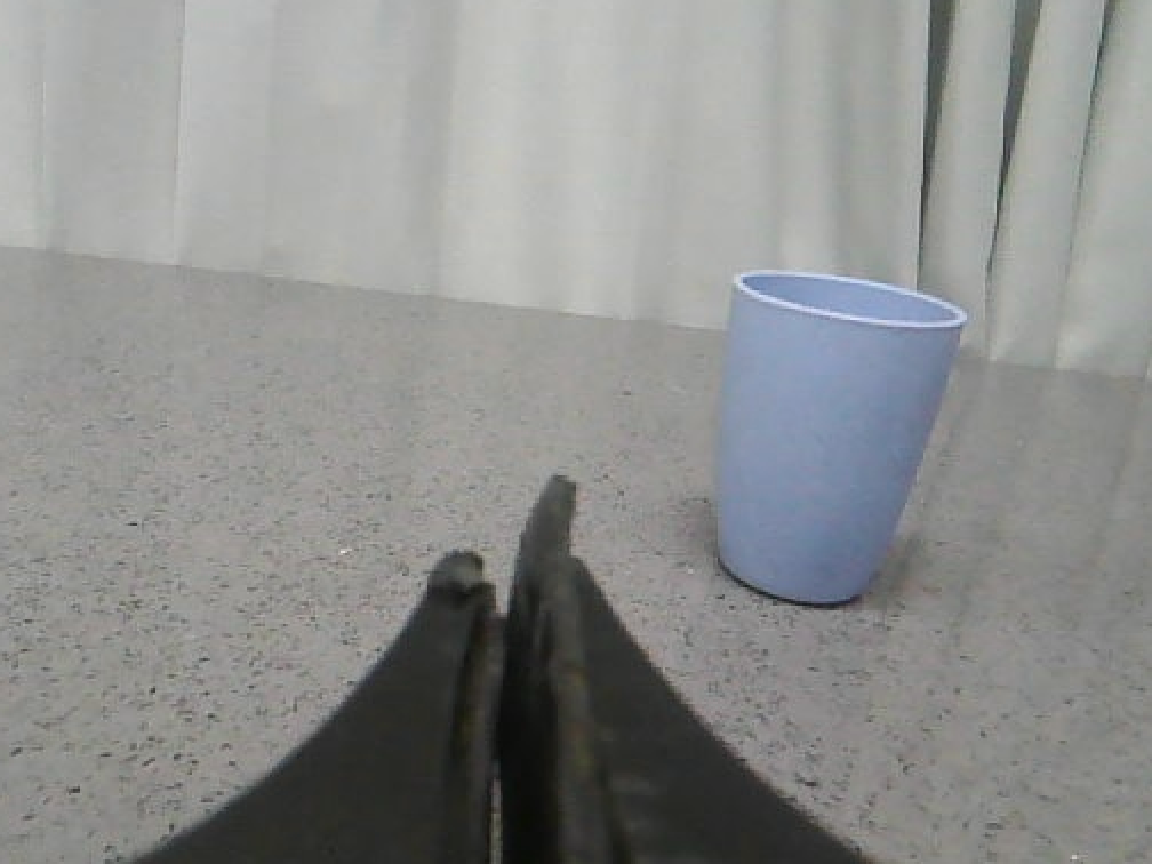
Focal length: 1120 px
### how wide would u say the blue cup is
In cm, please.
Probably around 6.7 centimetres.

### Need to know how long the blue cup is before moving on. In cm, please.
I make the blue cup about 12.3 centimetres.

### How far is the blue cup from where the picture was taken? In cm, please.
35.9 centimetres.

